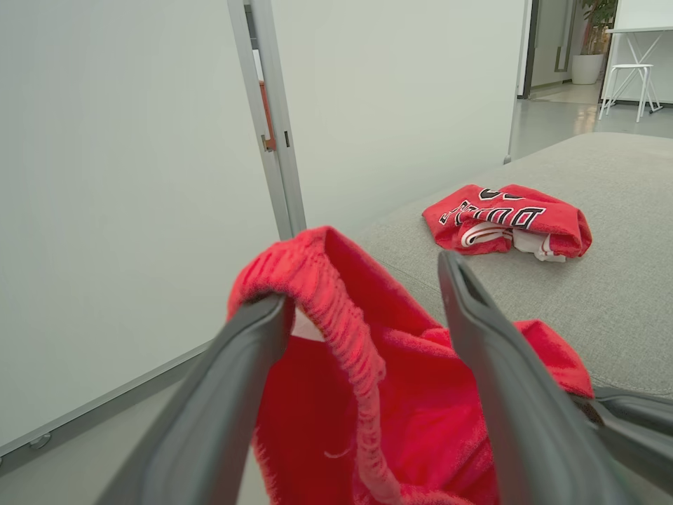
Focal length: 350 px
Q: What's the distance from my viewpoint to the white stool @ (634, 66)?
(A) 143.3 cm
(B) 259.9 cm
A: (B) 259.9 cm
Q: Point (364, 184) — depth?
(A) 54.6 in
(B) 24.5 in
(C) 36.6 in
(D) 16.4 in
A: (C) 36.6 in
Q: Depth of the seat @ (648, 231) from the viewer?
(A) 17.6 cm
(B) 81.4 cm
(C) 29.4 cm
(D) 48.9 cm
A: (D) 48.9 cm
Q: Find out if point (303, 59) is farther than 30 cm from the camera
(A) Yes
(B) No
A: (A) Yes
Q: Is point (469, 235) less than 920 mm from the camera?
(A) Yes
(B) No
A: (A) Yes
